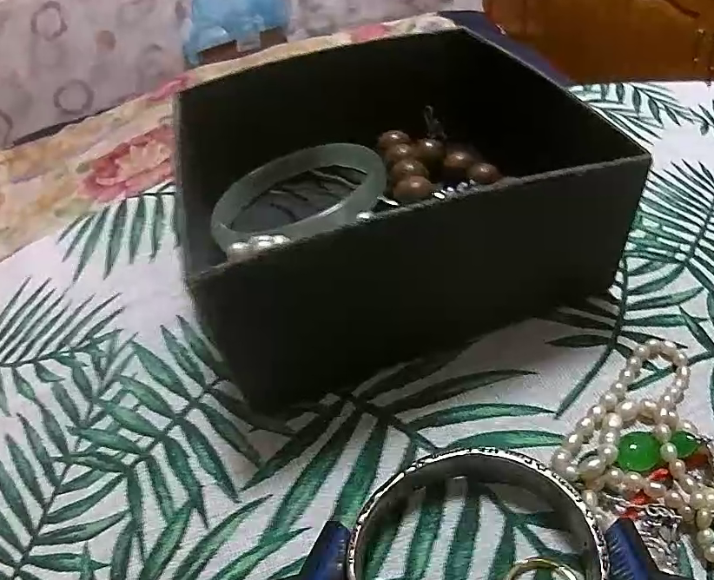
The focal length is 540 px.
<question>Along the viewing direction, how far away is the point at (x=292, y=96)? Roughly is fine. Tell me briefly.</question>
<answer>Depth: 22 cm.</answer>
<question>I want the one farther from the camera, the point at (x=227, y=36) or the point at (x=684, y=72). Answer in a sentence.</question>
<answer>The point at (x=227, y=36), it's more distant.</answer>
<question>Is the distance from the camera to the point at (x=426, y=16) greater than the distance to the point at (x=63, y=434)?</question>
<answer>yes</answer>
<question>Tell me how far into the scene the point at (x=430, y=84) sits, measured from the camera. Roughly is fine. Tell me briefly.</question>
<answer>23 cm or so.</answer>
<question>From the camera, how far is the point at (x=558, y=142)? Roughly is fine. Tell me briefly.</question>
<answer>Roughly 18 cm from the viewpoint.</answer>
